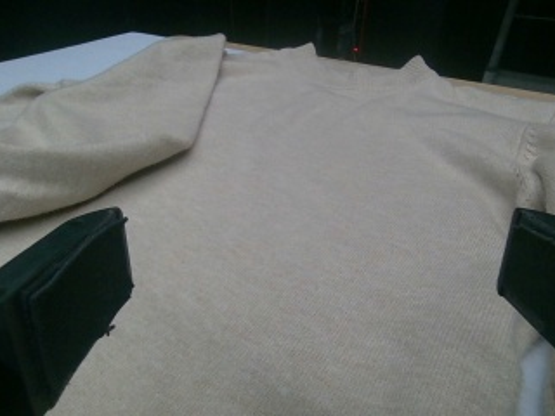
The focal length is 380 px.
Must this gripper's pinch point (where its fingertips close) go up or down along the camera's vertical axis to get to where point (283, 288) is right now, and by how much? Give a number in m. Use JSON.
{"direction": "down", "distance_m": 0.029}

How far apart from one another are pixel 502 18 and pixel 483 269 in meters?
1.602

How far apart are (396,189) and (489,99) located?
0.586 ft

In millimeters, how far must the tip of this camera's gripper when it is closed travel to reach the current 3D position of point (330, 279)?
65

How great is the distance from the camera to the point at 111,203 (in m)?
0.222

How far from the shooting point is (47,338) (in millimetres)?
59

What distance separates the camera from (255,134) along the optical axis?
296mm

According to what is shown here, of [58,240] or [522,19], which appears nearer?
[58,240]

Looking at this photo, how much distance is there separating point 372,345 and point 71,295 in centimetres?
11.0

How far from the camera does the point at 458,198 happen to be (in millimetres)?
219

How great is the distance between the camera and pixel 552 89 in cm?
137.4

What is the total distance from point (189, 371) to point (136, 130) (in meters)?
0.220

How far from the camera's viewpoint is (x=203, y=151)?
10.78 inches

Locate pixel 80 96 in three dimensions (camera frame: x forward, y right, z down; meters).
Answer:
(0.340, -0.177, -0.101)

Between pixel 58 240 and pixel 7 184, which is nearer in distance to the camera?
pixel 58 240

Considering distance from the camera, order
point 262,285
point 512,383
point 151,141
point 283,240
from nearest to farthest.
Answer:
point 512,383 < point 262,285 < point 283,240 < point 151,141

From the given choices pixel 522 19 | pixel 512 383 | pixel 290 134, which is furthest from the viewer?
pixel 522 19

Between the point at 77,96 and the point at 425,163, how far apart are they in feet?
0.986

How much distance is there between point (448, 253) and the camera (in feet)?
0.587

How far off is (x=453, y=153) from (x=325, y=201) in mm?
104

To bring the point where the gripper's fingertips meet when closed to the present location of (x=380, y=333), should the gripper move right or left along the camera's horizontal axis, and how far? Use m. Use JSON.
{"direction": "right", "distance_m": 0.030}

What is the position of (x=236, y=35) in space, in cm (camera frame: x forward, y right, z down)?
(147.1, -15.9, -67.5)

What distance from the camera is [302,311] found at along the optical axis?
0.512 feet

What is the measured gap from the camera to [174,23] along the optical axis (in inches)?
50.18

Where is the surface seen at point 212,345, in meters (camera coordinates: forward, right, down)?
(0.144, -0.025, 0.053)

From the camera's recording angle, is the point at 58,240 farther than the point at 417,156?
No

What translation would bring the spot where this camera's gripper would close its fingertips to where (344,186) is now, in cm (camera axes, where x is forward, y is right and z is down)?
(12.2, 3.1, -2.0)
